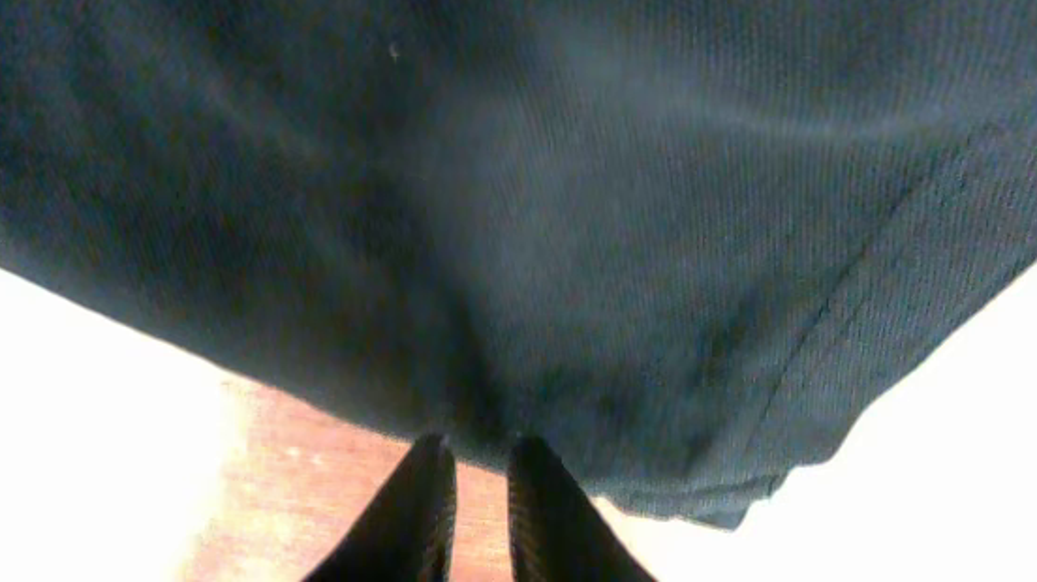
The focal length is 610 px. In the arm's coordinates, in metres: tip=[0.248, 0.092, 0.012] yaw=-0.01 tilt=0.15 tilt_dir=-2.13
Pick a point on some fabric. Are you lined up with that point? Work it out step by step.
Fabric: pixel (585, 177)
Where the gripper would land: (488, 378)
Offset right in the picture ≈ 0.014 m
Offset up in the picture ≈ 0.041 m
Picture right, in the arm's axes = (cos(yaw), sin(yaw)) = (cos(-0.01), sin(-0.01)) = (1.000, -0.010)
Picture up, in the arm's axes = (-sin(yaw), cos(yaw)) = (0.010, 1.000)
Move = offset right * picture right + offset up * picture up = 0.014 * (1.000, -0.010) + 0.041 * (0.010, 1.000) = (0.014, 0.041) m
Target = tip + move = (0.248, 0.092) + (0.014, 0.041) = (0.262, 0.133) m
Distance to move = sqrt(0.014^2 + 0.041^2) = 0.043 m
Lined up (within 0.02 m)? 0.043 >= 0.02, so no
